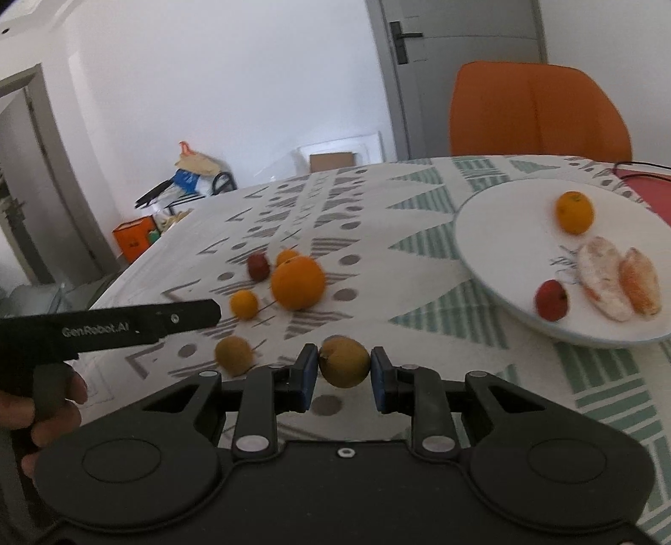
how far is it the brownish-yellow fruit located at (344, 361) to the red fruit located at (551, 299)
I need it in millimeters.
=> 130
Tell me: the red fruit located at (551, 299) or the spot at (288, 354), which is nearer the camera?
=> red fruit located at (551, 299)
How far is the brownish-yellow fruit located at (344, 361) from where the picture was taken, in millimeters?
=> 122
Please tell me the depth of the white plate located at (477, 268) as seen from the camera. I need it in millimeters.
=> 182
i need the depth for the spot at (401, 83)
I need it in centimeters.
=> 134.6
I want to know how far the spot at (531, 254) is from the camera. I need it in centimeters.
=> 21.6
